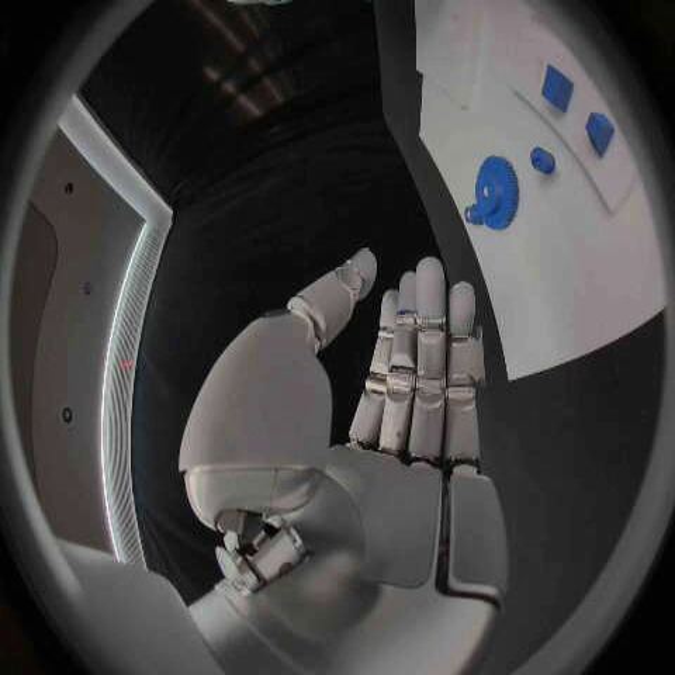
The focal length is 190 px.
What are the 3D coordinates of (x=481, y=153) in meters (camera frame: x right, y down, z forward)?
(0.159, -0.165, 0.140)

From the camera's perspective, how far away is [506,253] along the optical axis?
14.7 cm

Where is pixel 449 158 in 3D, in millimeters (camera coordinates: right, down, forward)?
(165, -218, 212)

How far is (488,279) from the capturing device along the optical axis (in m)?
0.191

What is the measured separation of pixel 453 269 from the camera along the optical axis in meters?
0.319

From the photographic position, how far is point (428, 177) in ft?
1.103

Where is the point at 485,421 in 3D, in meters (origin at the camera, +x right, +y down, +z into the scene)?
(0.230, 0.105, 0.239)

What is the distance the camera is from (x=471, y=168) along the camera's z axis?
168mm

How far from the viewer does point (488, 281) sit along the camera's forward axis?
193 millimetres

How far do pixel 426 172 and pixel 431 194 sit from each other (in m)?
0.044

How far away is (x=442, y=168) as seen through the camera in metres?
0.243

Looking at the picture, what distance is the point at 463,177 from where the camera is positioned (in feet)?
0.634

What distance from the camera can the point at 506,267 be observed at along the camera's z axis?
0.152m
